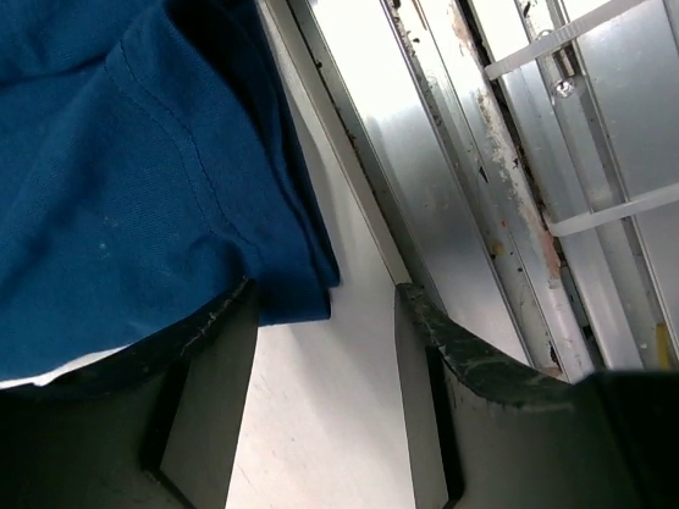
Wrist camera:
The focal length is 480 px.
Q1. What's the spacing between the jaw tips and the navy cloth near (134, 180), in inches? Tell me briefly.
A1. Something like 2.7in.

